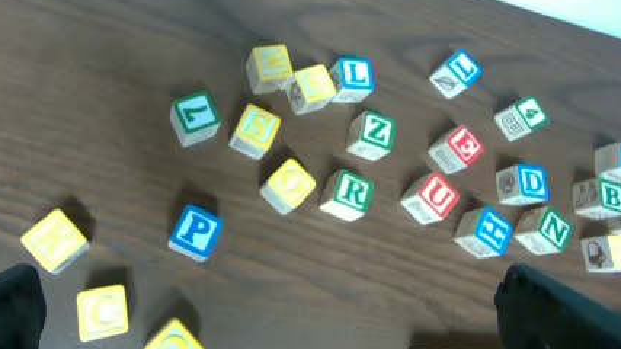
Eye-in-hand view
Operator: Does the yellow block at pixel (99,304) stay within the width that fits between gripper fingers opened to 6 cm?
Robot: Yes.
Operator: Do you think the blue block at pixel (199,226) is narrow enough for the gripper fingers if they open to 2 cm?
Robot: No.
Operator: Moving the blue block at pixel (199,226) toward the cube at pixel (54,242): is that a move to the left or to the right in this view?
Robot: left
